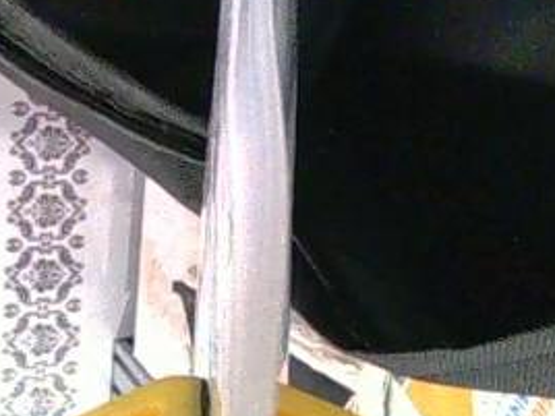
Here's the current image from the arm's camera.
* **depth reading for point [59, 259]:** 72.3 centimeters
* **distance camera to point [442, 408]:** 36.7 centimeters
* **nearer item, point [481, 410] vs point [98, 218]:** point [481, 410]
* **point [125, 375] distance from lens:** 74.9 centimeters
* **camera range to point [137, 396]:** 8.6 centimeters
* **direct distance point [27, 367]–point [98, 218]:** 14.7 centimeters
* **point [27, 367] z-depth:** 73.3 centimeters
